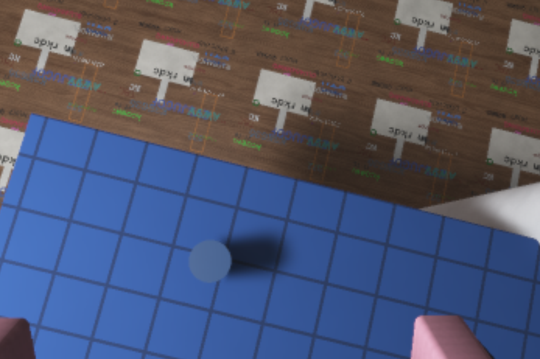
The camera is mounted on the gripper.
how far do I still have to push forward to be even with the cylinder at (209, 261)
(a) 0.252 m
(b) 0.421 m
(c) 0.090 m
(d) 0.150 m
a
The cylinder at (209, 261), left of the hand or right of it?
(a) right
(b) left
b
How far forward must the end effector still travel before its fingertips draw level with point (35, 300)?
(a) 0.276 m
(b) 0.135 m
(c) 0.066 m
a
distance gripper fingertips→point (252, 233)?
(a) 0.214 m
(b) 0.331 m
b
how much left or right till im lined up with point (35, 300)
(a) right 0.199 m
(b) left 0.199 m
b
